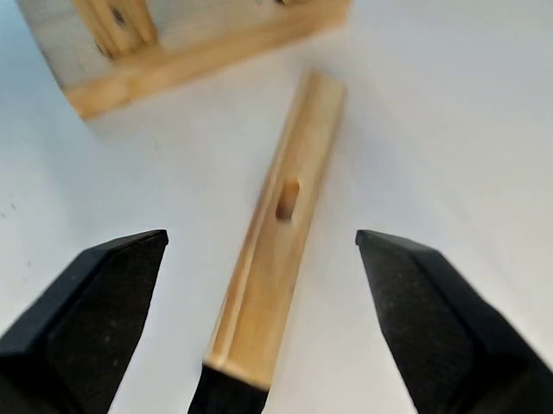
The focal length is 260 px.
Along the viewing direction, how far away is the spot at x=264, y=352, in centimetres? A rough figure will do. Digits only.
13
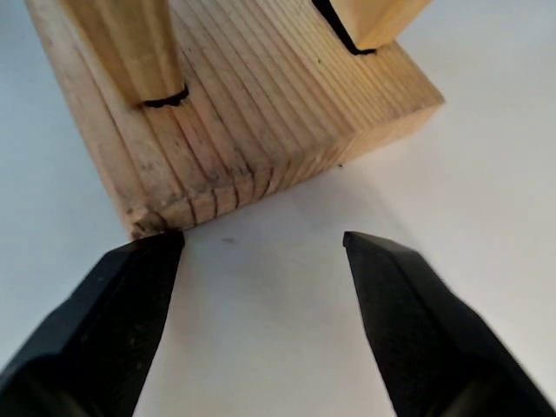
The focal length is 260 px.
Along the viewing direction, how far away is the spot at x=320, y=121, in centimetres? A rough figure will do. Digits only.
10
